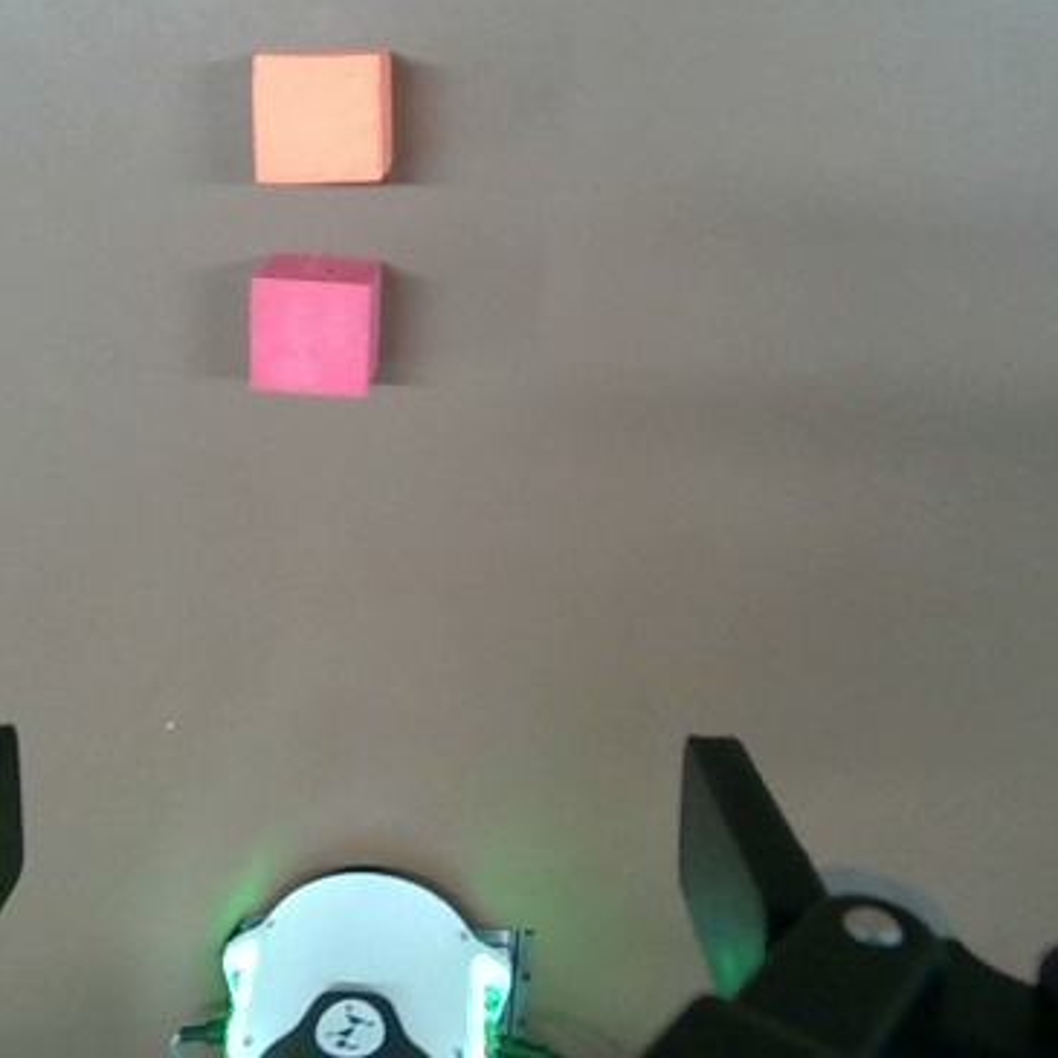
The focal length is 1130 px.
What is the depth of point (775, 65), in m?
0.571
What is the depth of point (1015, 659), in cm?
65.9
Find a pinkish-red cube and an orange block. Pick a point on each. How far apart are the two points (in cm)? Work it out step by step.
Pinkish-red cube: at (314, 320), depth ≈ 56.1 cm
Orange block: at (320, 102), depth ≈ 52.7 cm
Offset in the image plane ≈ 10.1 cm
Depth offset = 56.1 − 52.7 = 3.4 cm
Straight-line distance = √(offset in the image plane² + depth offset²) = √(10.1² + 3.4²) = 10.7 cm
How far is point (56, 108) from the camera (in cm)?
59.5
